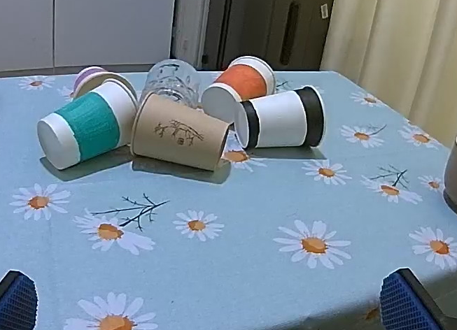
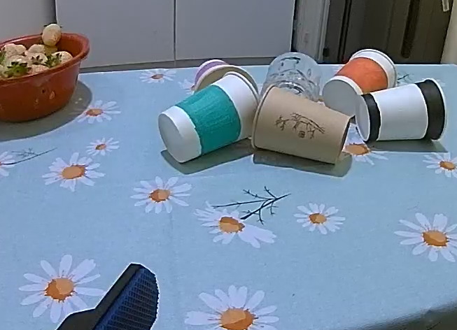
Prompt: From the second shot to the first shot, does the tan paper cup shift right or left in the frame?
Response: left

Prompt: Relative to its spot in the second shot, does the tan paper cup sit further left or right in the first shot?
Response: left

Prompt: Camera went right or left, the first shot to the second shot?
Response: left

